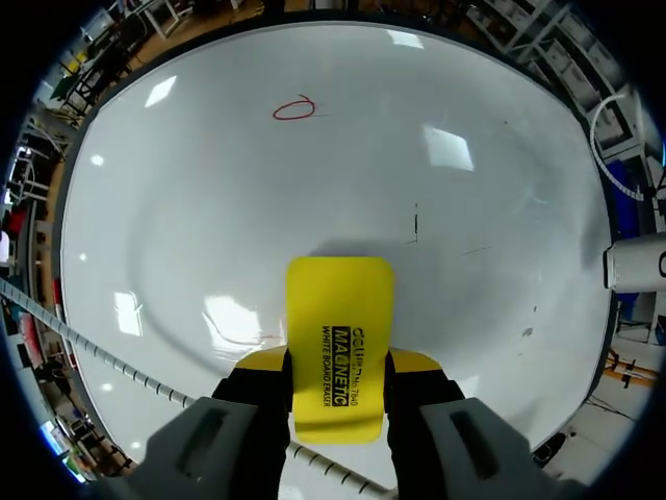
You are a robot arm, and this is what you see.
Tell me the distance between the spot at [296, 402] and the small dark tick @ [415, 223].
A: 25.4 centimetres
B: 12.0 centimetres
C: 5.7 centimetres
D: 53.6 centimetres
B
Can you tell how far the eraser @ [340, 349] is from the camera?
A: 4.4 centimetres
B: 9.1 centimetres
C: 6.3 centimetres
B
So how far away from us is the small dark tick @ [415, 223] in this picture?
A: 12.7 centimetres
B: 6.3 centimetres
A
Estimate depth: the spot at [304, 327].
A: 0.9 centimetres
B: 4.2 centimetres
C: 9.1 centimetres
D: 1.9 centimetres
C
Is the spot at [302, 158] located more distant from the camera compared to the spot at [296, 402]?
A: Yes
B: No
A
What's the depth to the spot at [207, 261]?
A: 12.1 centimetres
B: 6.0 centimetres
A
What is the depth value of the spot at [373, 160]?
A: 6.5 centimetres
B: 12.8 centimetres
B
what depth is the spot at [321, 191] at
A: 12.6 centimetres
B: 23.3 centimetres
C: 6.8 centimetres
A
